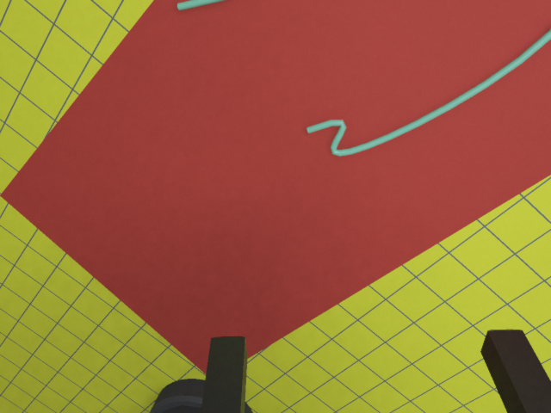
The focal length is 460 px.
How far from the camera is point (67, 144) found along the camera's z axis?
0.986 feet

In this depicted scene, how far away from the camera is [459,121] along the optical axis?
0.815ft

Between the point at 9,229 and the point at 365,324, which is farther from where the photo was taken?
the point at 9,229

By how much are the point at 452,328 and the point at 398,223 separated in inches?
3.47

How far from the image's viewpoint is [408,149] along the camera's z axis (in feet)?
0.85

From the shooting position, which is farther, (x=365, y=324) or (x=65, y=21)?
(x=365, y=324)

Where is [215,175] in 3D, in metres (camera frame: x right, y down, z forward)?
(-0.038, -0.019, 0.291)

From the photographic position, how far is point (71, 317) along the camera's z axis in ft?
1.23

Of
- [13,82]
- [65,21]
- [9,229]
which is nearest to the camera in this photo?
[65,21]

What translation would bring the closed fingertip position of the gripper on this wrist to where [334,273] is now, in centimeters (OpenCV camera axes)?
(1.3, 0.5, 17.1)

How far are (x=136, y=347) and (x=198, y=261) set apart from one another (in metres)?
0.11

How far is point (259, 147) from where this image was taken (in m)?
0.28

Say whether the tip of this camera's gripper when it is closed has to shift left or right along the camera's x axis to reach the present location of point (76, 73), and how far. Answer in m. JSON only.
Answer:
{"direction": "left", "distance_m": 0.145}

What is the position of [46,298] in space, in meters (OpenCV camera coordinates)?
(-0.184, 0.074, 0.370)

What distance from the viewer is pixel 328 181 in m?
0.28

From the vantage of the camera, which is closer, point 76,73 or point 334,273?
point 76,73

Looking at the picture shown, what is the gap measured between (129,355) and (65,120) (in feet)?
0.66

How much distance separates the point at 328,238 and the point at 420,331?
0.09 meters

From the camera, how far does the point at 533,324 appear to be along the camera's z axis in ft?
0.97

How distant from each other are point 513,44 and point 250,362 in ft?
0.91

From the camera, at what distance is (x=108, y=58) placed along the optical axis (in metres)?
0.27

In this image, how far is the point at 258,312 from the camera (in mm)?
335

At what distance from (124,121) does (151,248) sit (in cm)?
9.2

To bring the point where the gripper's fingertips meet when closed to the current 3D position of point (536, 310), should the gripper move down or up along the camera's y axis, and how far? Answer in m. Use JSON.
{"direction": "down", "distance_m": 0.026}

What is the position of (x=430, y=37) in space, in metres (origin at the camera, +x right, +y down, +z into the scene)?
(0.078, -0.085, 0.232)

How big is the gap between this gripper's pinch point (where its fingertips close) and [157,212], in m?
0.21

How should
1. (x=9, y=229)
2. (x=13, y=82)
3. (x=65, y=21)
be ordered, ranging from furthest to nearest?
(x=9, y=229), (x=13, y=82), (x=65, y=21)
